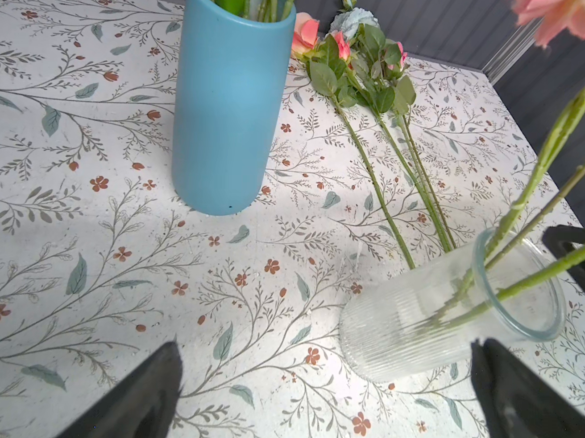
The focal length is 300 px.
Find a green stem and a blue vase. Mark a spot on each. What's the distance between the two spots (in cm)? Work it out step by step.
Green stem: at (288, 6), depth ≈ 21.0 cm
Blue vase: at (234, 51), depth ≈ 19.5 cm
Difference across the image ≈ 4.8 cm
Depth difference = 21.0 - 19.5 = 1.5 cm
Distance = √(difference across the image² + depth difference²) = √(4.8² + 1.5²) = 5.0 cm
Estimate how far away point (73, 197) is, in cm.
29.7
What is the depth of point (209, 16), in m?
0.183
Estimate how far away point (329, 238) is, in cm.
38.3
